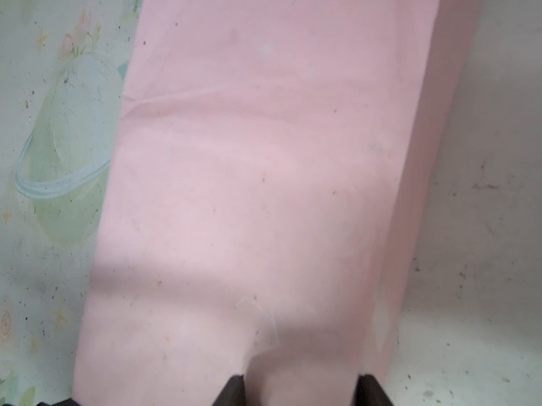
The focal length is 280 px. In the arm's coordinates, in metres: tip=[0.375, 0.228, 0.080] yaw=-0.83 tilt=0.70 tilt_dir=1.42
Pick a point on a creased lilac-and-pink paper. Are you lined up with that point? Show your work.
Creased lilac-and-pink paper: at (274, 150)
Where the gripper would land if lowered straight down: (298, 391)
Error right in the image ≈ -0.004 m
Error up in the image ≈ 0.076 m
Image right, in the arm's axes = (cos(yaw), sin(yaw)) = (cos(-0.83), sin(-0.83)) = (0.675, -0.738)
Image up, in the arm's axes = (-sin(yaw), cos(yaw)) = (0.738, 0.675)
Move = error right × image right + error up × image up = -0.004 × (0.675, -0.738) + 0.076 × (0.738, 0.675) = (0.053, 0.054) m
Target = tip + move = (0.375, 0.228) + (0.053, 0.054) = (0.428, 0.282) m
Length of the move = √(0.053² + 0.054²) = 0.076 m
Lined up (within 0.02 m)? 0.076 ≥ 0.02, so no
